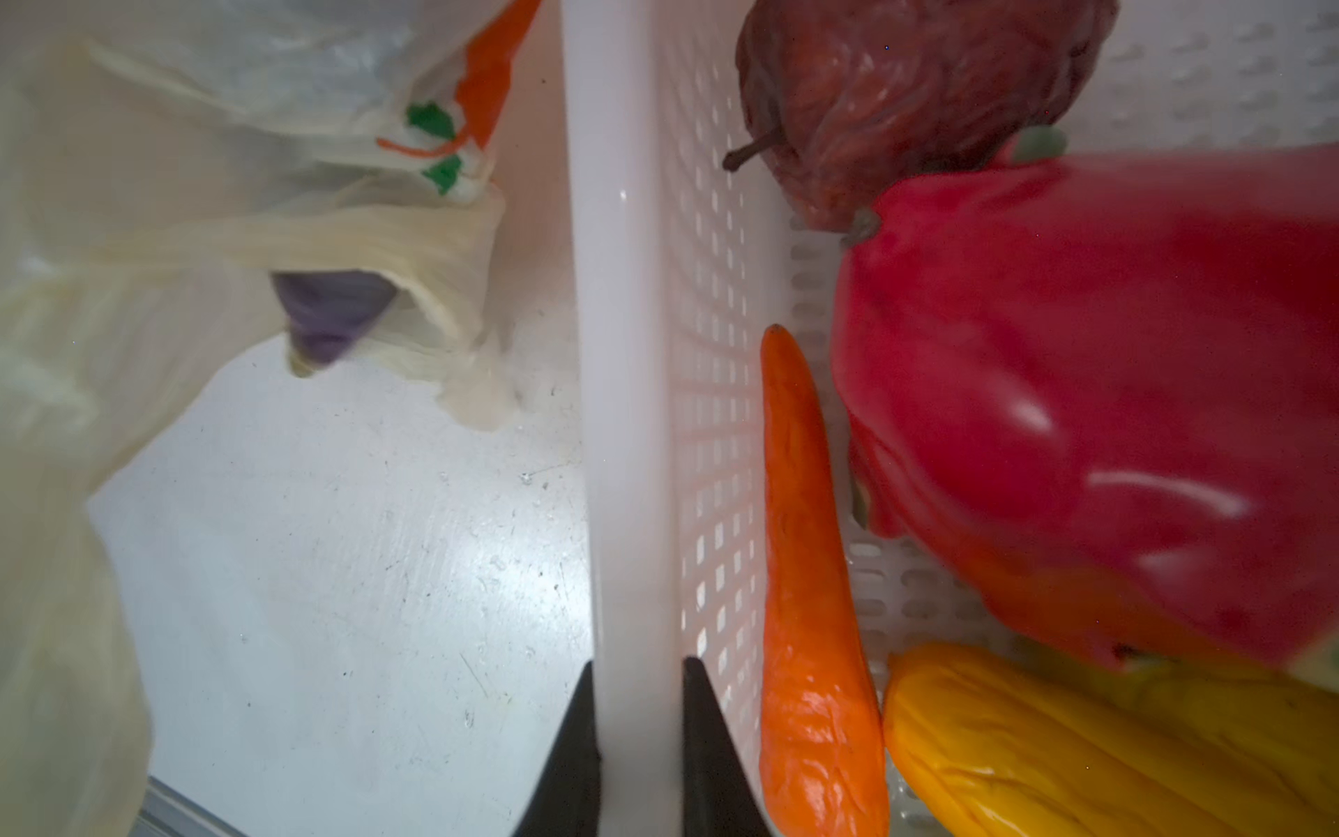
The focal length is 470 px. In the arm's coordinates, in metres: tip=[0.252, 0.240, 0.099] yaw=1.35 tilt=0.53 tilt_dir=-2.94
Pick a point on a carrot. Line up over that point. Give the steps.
Carrot: at (804, 543)
Where the gripper would land: (690, 560)
Error right in the image ≈ 0.037 m
Error up in the image ≈ 0.018 m
Image right, in the arm's axes = (cos(yaw), sin(yaw)) = (cos(1.35), sin(1.35)) = (0.219, 0.976)
Image up, in the arm's axes = (-sin(yaw), cos(yaw)) = (-0.976, 0.219)
Move = error right × image right + error up × image up = 0.037 × (0.219, 0.976) + 0.018 × (-0.976, 0.219) = (-0.009, 0.040) m
New position = tip + move = (0.252, 0.240) + (-0.009, 0.040) = (0.243, 0.280) m
Distance to move = √((-0.009)² + 0.040²) = 0.041 m
Lined up before the move (within 0.02 m)? 0.041 ≥ 0.02, so no
